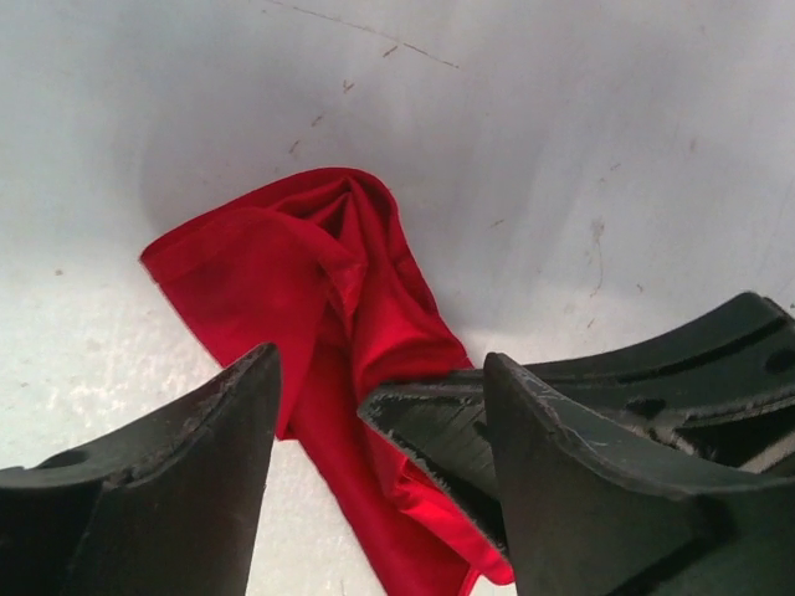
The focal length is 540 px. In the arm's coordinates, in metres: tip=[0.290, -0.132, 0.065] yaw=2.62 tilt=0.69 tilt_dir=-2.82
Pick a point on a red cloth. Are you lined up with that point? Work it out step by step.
Red cloth: pixel (288, 270)
Spot straight below the gripper: (335, 324)
Offset right in the picture ≈ -0.010 m
Offset up in the picture ≈ 0.015 m
Picture right, in the arm's axes = (cos(yaw), sin(yaw)) = (cos(2.62), sin(2.62)) = (-0.867, 0.498)
Picture up, in the arm's axes = (-sin(yaw), cos(yaw)) = (-0.498, -0.867)
Move = offset right × picture right + offset up × picture up = -0.010 × (-0.867, 0.498) + 0.015 × (-0.498, -0.867) = (0.001, -0.018) m
Goal = tip + move = (0.290, -0.132) + (0.001, -0.018) = (0.291, -0.150) m
Length of the move = √(0.001² + (-0.018)²) = 0.018 m
Lined up (within 0.02 m)? 0.018 < 0.02, so yes
